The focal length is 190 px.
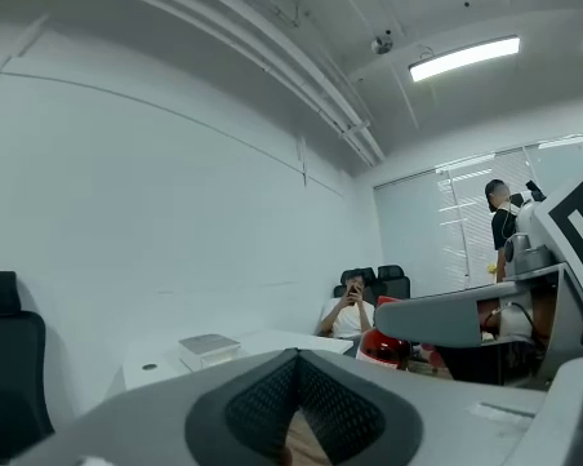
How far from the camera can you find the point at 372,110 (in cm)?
270.2

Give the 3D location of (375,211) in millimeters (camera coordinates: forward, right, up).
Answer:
(2653, 1198, 330)

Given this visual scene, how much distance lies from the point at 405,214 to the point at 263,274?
2.109m

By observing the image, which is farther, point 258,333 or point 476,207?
point 476,207

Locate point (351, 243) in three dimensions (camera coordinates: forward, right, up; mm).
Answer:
(2414, 763, -124)

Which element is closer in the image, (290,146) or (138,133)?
(138,133)

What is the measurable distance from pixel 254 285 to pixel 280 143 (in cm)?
129.2

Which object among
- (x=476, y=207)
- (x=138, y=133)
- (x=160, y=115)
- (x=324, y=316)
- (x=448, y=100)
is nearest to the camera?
(x=138, y=133)

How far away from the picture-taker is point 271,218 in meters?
1.452

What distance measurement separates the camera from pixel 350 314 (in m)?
1.475

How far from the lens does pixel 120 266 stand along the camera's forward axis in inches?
27.04

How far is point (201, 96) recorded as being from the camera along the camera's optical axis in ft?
3.921

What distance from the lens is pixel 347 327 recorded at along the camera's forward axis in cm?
142.2

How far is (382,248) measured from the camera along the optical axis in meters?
2.514

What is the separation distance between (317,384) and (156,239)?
3.309ft

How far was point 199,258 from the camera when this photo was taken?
980 millimetres

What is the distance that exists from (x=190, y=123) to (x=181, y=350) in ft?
4.190

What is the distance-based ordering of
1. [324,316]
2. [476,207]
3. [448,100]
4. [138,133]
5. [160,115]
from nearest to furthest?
[138,133], [160,115], [324,316], [476,207], [448,100]

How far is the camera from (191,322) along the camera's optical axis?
861mm

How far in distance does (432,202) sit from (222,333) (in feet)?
8.878

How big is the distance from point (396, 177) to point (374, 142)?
60.2 cm

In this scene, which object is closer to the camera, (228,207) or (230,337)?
(230,337)

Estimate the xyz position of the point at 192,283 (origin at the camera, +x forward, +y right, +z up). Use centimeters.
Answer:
(92.1, -51.0, -25.0)
